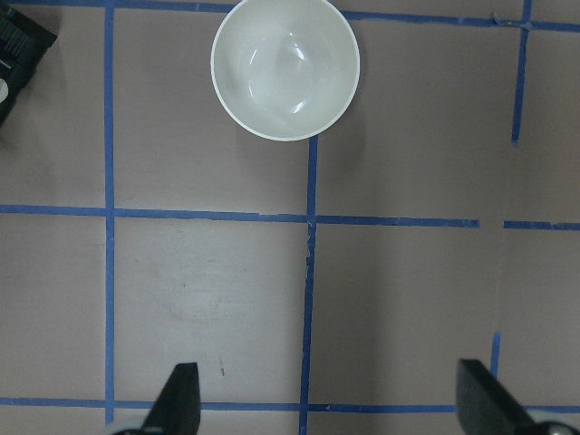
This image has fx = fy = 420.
**Do we move right or left to line up with the bowl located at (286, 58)?**
left

**How far in front of the end effector tip, along its axis, is the bowl? Answer in cm. Leave out the unit.**
35.0

